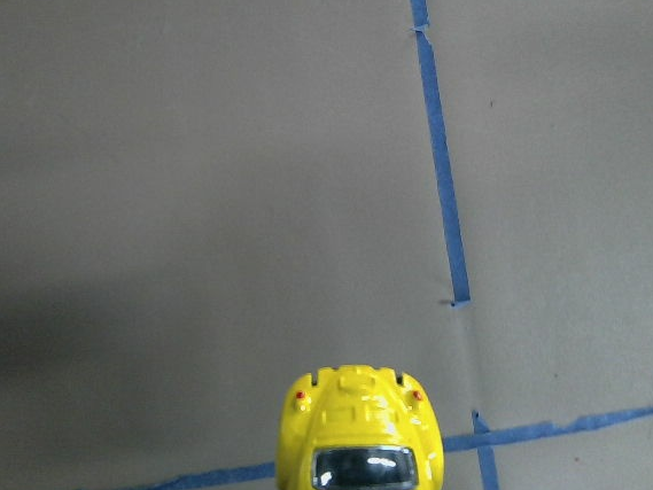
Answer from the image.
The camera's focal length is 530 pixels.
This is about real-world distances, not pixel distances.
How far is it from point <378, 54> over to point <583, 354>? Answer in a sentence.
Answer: In the real scene, point <378, 54> and point <583, 354> are separated by 9.3 in, point to point.
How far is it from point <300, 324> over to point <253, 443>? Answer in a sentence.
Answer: In the real scene, point <300, 324> and point <253, 443> are separated by 3.2 in, point to point.
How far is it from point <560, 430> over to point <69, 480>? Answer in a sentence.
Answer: In the real scene, point <560, 430> and point <69, 480> are separated by 12.3 in, point to point.
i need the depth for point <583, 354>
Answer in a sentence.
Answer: Point <583, 354> sits 13.6 in from the camera.
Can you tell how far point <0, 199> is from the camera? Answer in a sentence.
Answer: From where the picture was taken, point <0, 199> is about 13.1 in away.
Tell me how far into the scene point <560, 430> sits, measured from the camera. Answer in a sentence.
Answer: From where the picture was taken, point <560, 430> is about 13.5 in away.
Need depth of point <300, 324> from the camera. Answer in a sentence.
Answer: Point <300, 324> appears at a camera distance of 13.3 in.
